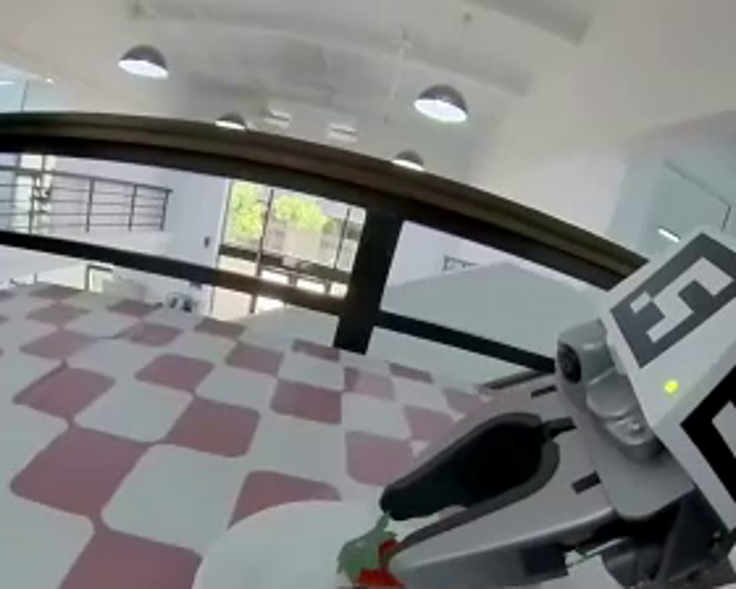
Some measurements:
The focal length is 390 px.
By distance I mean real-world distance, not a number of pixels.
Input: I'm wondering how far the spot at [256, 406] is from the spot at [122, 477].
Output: 14.9 cm.
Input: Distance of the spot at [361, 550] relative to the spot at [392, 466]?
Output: 15.5 cm.
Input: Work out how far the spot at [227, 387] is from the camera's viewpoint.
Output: 36.0 cm.
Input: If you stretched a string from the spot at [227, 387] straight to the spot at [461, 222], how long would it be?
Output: 42.3 cm.
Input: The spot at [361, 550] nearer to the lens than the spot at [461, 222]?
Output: Yes.
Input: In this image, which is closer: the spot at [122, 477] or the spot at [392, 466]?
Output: The spot at [122, 477].
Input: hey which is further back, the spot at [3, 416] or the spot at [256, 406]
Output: The spot at [256, 406].
